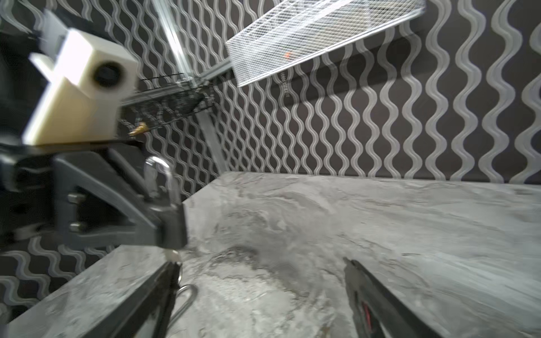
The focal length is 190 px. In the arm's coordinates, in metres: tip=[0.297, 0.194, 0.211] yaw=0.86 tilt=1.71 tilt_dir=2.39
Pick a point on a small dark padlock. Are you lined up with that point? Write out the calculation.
Small dark padlock: pixel (172, 216)
Where the gripper would land if lowered vertically: below the image
Offset right in the image: about -0.049 m
Offset up in the image: about 0.033 m
Image right, in the arm's axes = (cos(yaw), sin(yaw)) = (cos(0.86), sin(0.86)) = (0.652, 0.758)
Image up, in the arm's axes = (-sin(yaw), cos(yaw)) = (-0.758, 0.652)
Move = offset right * image right + offset up * image up = -0.049 * (0.652, 0.758) + 0.033 * (-0.758, 0.652) = (-0.057, -0.016) m
Goal = tip + move = (0.297, 0.194) + (-0.057, -0.016) = (0.240, 0.178) m
Length of the move = sqrt((-0.057)^2 + (-0.016)^2) = 0.059 m
Lined up (within 0.02 m)? 0.059 >= 0.02, so no
